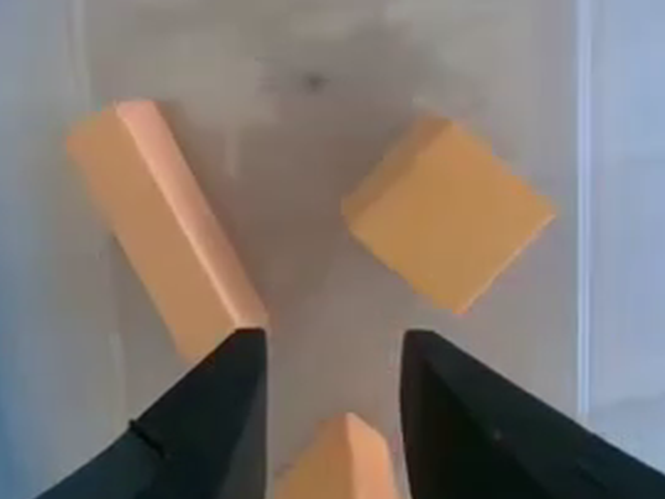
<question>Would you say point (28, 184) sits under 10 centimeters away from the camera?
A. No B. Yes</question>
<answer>A.</answer>
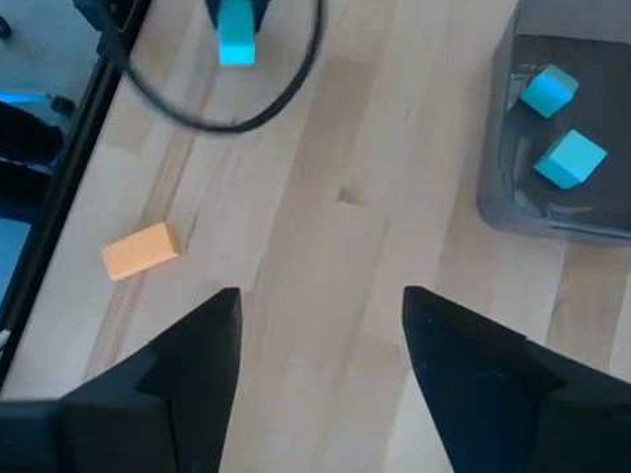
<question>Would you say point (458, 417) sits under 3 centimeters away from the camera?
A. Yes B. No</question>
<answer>B.</answer>
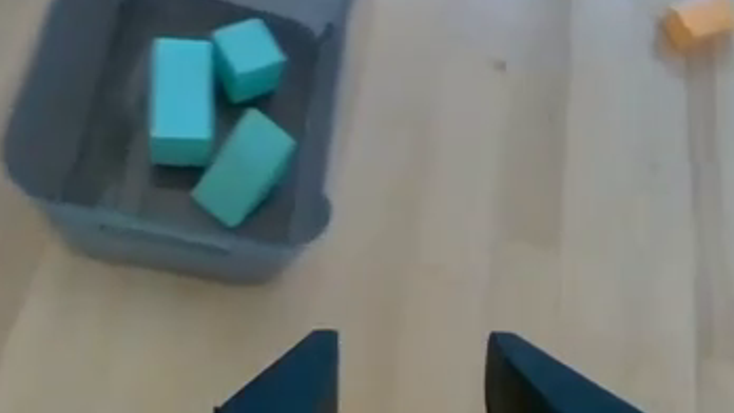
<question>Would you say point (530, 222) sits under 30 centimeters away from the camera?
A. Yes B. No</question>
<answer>B.</answer>
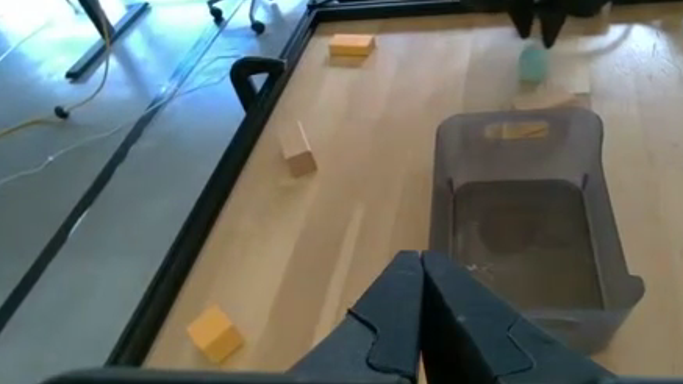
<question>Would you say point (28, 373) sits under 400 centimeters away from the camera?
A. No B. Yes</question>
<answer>B.</answer>
